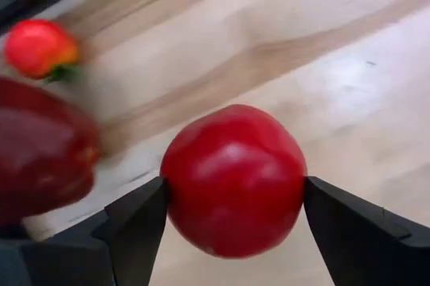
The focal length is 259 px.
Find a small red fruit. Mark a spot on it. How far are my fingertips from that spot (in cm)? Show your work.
Where the fingertips would meet: at (238, 190), depth: about 11.0 cm
Small red fruit: at (38, 48), depth: about 13.1 cm
Ahead = object depth - fingertip depth = 13.1 - 11.0 = 2.1 cm
Right of the fingertips: about -10.0 cm
Down from the fingertips: about -6.9 cm
Straight-line distance = sqrt(ahead^2 + right^2 + down^2) = sqrt(2.1^2 + (-10.0)^2 + (-6.9)^2) = 12.3 cm
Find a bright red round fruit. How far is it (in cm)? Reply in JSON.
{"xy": [232, 182], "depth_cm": 9.4}
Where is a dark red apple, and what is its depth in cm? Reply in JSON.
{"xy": [17, 171], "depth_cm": 11.1}
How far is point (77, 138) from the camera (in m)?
0.130
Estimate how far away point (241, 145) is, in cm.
9.6
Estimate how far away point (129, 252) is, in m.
0.069
